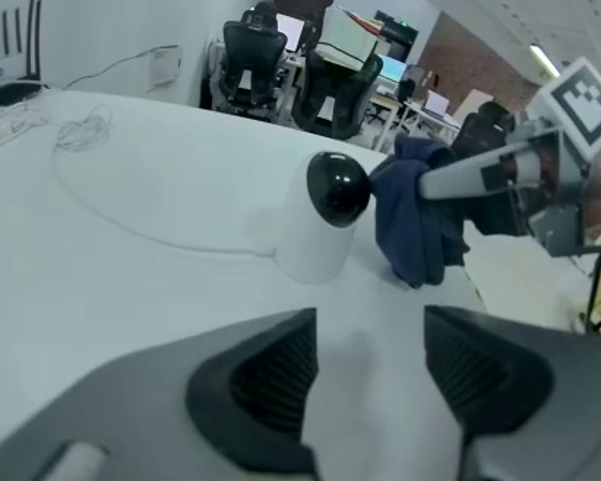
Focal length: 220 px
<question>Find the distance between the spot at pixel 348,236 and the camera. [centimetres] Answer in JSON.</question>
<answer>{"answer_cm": 18.5}</answer>
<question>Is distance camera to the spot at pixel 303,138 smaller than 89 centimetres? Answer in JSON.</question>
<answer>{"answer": true}</answer>
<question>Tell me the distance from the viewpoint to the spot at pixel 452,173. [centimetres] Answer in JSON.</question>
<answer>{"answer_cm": 13.7}</answer>
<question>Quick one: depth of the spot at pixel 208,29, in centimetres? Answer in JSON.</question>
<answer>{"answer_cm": 120.3}</answer>
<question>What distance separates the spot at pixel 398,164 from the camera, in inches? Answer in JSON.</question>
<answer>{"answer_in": 6.6}</answer>
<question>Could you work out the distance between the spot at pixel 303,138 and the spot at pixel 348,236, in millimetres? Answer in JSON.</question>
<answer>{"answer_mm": 341}</answer>
